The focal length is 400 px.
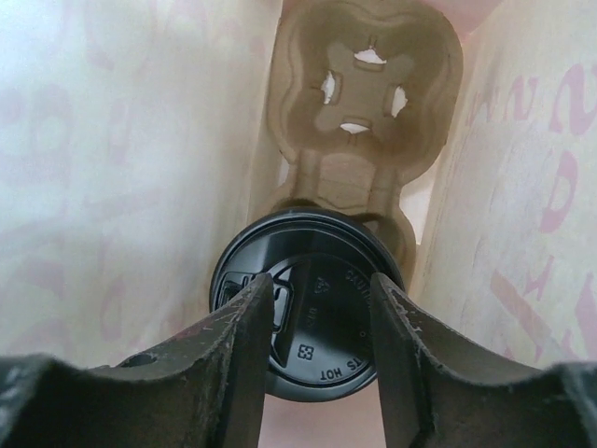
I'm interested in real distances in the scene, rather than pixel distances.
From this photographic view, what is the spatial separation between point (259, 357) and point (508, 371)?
0.228ft

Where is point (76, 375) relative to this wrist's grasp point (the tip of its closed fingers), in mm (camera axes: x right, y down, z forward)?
(-30, -7, -109)

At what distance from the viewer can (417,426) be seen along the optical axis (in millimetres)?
70

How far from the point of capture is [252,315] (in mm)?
108

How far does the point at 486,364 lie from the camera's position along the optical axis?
6.9cm

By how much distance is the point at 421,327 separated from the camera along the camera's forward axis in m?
0.092

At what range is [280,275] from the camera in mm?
183

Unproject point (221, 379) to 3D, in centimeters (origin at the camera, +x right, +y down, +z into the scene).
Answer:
(-1.4, 2.9, 7.7)

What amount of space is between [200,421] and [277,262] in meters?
0.120

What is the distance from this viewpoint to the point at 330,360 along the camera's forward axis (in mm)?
174

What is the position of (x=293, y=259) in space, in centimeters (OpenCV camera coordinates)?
(-0.2, 1.6, 18.3)

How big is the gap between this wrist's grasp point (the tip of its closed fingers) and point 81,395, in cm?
11.3

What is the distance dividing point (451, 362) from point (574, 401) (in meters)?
0.041

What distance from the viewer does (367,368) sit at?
0.172 metres

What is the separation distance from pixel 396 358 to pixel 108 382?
0.067 metres

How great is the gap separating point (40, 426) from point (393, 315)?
8.0cm

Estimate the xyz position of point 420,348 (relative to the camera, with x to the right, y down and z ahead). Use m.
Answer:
(0.024, 0.025, 0.079)

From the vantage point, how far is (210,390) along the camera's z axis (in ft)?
0.227

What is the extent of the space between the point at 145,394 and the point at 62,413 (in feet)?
0.035

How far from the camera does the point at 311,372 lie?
0.571 feet
